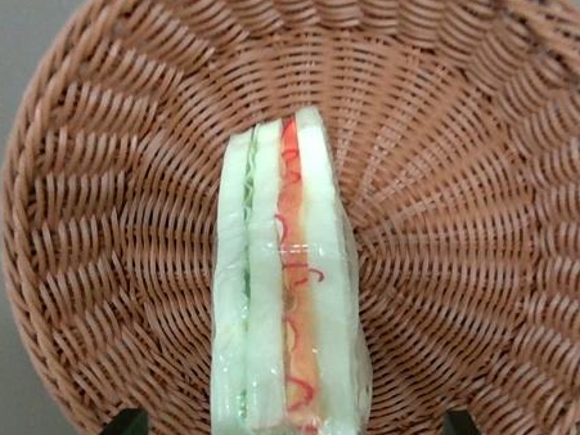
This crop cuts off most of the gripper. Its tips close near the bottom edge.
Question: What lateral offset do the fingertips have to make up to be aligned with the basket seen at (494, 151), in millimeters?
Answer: 90 mm right

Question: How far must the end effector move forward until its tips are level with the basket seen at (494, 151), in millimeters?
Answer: 97 mm

